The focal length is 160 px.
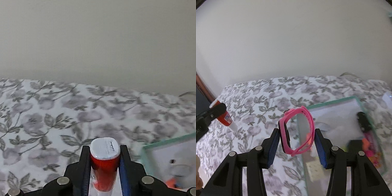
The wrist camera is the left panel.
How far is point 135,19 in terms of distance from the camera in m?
0.420

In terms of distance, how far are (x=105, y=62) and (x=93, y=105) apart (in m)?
0.152

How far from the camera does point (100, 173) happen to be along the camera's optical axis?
0.357ft

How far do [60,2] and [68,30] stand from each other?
0.309ft

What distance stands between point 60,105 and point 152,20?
36.9cm

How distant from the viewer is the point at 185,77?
19.53 inches

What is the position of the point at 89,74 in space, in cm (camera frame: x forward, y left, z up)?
(54.7, 3.0, 8.3)

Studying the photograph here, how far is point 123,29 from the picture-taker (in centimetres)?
44.3

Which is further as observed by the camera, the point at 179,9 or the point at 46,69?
the point at 46,69

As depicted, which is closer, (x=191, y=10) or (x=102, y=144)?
(x=102, y=144)

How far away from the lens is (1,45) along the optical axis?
518mm

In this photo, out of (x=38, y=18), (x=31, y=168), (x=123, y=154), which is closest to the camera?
(x=123, y=154)

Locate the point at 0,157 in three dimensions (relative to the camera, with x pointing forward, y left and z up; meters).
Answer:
(0.315, 0.236, -0.138)

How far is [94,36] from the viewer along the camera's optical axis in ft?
1.537

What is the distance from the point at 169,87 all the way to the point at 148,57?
0.137 metres

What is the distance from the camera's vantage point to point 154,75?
1.690 ft

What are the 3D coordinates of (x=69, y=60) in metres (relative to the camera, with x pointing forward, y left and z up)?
(0.529, 0.098, 0.126)

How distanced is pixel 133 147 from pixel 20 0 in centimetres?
56.8

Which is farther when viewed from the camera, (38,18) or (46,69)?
(46,69)

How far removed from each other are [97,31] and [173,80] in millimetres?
304

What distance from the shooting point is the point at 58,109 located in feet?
1.462

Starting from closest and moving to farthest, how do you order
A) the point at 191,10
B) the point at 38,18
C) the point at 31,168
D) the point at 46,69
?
the point at 31,168
the point at 191,10
the point at 38,18
the point at 46,69

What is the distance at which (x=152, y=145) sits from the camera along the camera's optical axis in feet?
1.085
